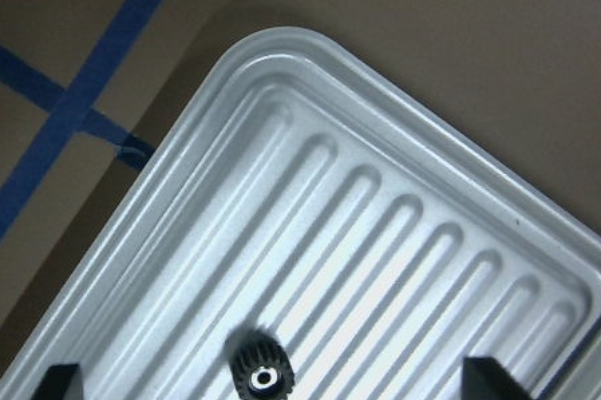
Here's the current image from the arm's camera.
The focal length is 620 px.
Measured at the fingertips, my distance to the small black bearing gear at (263,373) is 0.07 meters.
